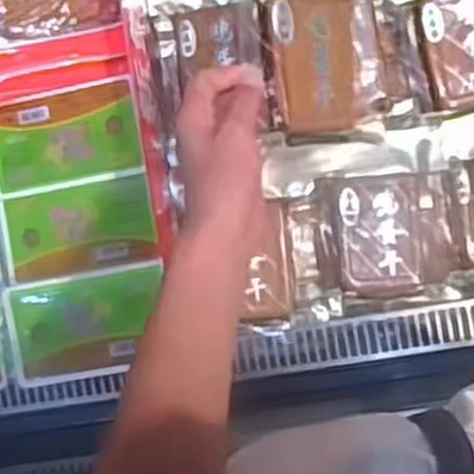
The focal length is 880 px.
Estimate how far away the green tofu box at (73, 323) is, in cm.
77.4
